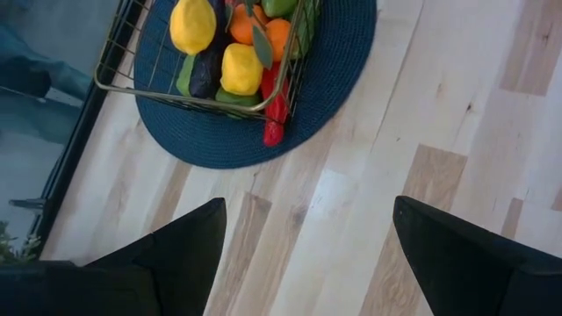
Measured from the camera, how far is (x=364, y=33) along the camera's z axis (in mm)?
341

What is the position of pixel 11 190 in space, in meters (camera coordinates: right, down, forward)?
(-0.491, 0.052, 0.509)

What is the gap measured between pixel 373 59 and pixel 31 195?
1.960 ft

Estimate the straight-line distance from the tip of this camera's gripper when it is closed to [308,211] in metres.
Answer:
0.222

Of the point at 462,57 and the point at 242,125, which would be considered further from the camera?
the point at 242,125

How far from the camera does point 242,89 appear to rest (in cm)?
31.3

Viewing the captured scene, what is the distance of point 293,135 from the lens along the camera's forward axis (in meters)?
0.348

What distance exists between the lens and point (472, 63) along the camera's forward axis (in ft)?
0.966

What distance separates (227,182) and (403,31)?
28.0 centimetres

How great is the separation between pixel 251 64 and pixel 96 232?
359mm

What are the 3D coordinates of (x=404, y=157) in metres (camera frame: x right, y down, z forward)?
(0.128, -0.004, 0.301)

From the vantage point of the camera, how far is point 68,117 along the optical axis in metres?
0.495

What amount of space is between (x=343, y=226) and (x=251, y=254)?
0.116 metres

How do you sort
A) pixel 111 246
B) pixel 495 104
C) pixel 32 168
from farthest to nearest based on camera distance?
pixel 32 168 > pixel 111 246 > pixel 495 104

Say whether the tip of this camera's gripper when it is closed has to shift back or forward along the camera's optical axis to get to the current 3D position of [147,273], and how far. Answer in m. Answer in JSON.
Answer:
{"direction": "back", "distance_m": 0.053}

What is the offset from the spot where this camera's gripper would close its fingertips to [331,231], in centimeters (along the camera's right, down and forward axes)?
(4.3, 5.8, 20.4)

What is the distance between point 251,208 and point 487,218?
9.76 inches

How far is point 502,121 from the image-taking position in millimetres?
276

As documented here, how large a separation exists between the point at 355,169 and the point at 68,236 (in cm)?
46.7

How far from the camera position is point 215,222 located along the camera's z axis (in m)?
0.092

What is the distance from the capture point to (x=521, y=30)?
0.933 ft

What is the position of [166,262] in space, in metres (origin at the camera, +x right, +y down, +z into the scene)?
(-0.026, 0.023, 0.064)

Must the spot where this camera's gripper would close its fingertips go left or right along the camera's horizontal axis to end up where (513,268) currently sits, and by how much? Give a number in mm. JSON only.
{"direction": "right", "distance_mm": 36}

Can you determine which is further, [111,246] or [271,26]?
[111,246]

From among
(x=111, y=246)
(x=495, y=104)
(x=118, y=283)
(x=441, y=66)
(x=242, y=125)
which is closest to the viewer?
(x=118, y=283)

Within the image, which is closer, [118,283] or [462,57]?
[118,283]

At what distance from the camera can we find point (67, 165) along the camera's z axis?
0.476 metres
